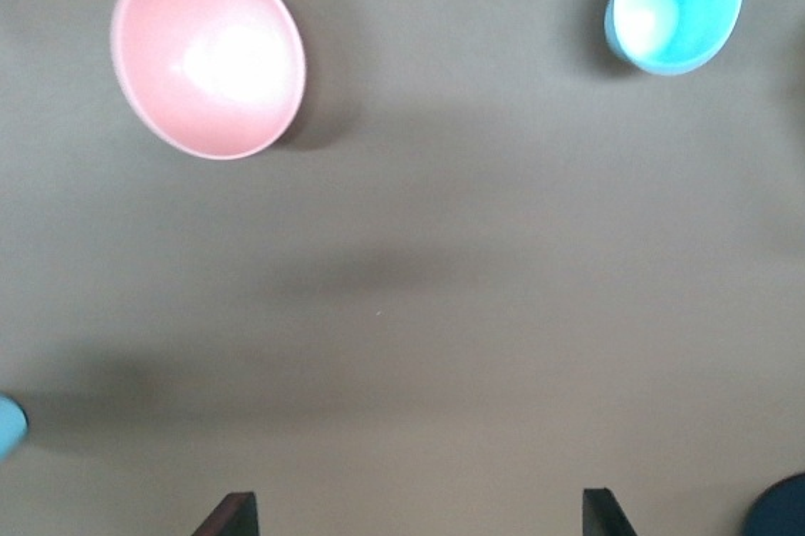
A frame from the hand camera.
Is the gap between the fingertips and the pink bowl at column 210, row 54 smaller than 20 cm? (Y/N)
N
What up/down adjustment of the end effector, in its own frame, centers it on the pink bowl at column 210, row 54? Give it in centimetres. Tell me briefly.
Shift 21.4 cm up.
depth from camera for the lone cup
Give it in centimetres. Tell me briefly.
The lone cup sits 39.9 cm from the camera.
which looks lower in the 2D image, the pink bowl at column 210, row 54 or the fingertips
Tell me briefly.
The fingertips are lower in the 2D image.
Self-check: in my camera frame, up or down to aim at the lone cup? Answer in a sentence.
In the camera picture, the vertical way to aim at the lone cup is up.
